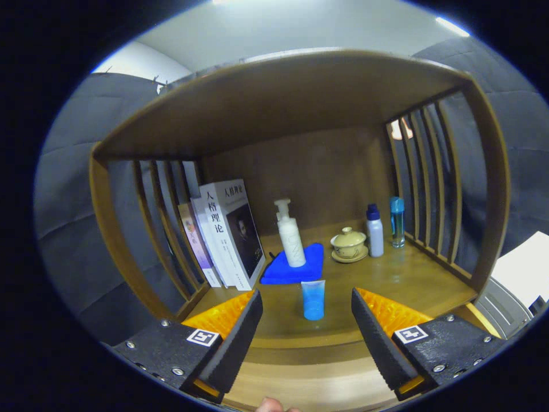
depth order the countertop at <390, 280> vs the folded blue cloth at <298, 270> - farther = folded blue cloth
depth order the small blue tube at <314, 300> vs the saucer at <350, 258> - farther = saucer
depth order pixel <366, 198> vs the slim teal bottle at <397, 222> - farther = pixel <366, 198>
